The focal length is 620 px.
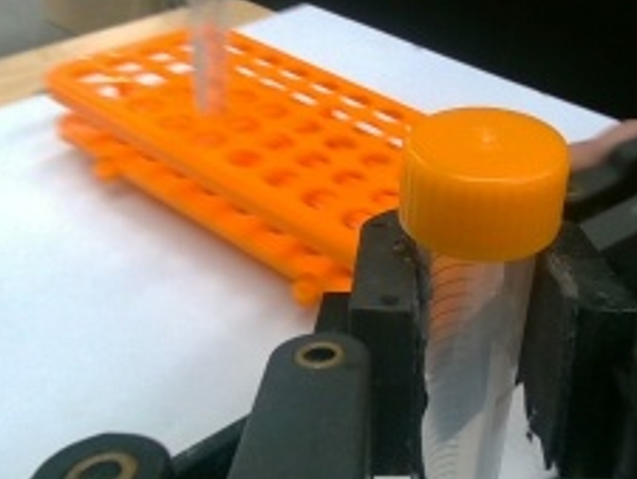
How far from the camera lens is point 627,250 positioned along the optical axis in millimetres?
140

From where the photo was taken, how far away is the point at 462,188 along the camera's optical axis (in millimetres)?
74

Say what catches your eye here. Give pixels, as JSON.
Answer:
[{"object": "clear plastic tube", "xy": [468, 395]}]

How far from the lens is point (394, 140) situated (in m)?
0.322

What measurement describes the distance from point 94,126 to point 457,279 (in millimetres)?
311

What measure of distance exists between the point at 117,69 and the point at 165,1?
1.609 meters

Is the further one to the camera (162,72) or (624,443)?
(162,72)

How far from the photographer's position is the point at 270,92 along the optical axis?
35.0 centimetres

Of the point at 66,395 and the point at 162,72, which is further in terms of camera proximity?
the point at 162,72

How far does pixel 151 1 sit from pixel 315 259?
5.660ft

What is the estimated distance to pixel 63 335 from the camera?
270mm

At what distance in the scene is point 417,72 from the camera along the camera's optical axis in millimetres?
497

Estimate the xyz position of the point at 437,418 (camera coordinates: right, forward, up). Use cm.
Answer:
(1.9, 9.3, -2.8)

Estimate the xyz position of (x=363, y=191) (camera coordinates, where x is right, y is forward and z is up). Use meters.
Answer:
(0.022, 0.280, 0.022)

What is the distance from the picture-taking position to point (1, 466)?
0.224 m

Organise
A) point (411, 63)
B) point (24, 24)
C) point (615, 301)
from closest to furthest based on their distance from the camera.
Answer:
point (615, 301) → point (411, 63) → point (24, 24)

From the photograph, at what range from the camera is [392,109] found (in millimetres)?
345
